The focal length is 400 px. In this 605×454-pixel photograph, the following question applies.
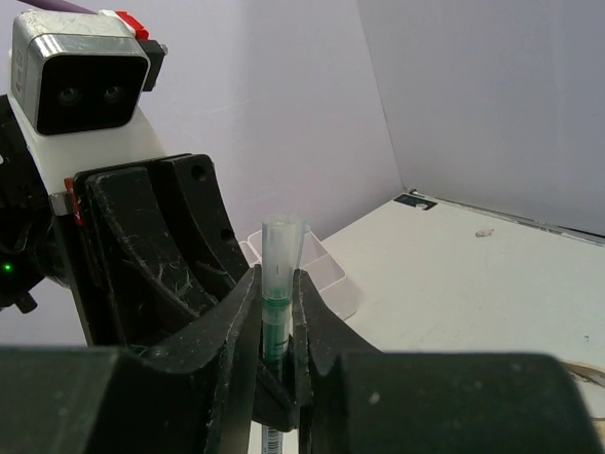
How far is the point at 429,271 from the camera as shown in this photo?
62.9 centimetres

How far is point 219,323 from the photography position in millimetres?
92

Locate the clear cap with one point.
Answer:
[281,246]

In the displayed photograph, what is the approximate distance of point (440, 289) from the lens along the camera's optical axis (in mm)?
586

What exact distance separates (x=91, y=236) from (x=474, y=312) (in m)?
0.495

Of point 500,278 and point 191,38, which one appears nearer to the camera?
point 500,278

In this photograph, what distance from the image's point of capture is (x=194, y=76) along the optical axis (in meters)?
0.714

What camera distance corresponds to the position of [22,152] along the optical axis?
7.88 inches

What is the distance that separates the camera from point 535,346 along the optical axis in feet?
1.487

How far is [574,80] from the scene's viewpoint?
54.5 centimetres

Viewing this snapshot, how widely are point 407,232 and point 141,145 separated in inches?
24.59

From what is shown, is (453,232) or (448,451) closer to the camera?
(448,451)

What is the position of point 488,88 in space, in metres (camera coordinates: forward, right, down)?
(0.663, 0.303, -0.225)

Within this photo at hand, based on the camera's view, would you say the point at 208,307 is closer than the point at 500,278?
Yes

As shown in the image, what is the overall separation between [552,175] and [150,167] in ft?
2.183

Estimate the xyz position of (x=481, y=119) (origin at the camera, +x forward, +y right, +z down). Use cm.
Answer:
(70.7, 31.1, -18.7)

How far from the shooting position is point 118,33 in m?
0.152

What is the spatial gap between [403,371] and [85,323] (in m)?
0.171
